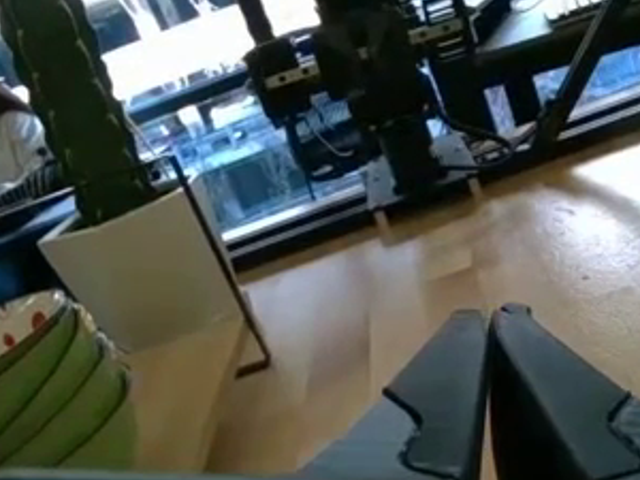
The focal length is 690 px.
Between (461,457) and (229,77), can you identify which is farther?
(229,77)

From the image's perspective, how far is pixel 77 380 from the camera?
323mm

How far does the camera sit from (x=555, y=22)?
1.090m

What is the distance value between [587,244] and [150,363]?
0.344m

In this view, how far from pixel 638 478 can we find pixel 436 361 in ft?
0.102

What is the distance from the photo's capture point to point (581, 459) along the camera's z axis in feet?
0.191

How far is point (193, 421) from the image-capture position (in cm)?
42.0

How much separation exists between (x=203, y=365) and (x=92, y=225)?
193 millimetres

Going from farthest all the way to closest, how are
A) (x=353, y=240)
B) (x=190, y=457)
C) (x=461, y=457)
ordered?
(x=353, y=240) → (x=190, y=457) → (x=461, y=457)

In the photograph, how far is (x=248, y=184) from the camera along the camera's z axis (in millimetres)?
3466

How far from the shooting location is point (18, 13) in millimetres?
549

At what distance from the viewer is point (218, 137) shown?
11.211 feet

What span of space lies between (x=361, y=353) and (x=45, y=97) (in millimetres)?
318

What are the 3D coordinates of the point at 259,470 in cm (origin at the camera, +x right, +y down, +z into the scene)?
(-3.5, 14.0, 43.4)

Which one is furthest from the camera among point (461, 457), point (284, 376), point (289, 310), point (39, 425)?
point (289, 310)

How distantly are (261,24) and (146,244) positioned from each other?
2.943 feet

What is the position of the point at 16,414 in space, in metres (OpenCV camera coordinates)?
(-0.121, 0.071, 0.303)

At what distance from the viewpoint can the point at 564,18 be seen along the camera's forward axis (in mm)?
1075

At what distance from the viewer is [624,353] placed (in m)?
0.384

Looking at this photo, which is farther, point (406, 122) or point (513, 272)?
point (406, 122)

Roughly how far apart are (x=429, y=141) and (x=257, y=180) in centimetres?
275.5

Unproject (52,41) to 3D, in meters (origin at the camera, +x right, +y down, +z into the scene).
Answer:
(-0.203, -0.153, 0.559)
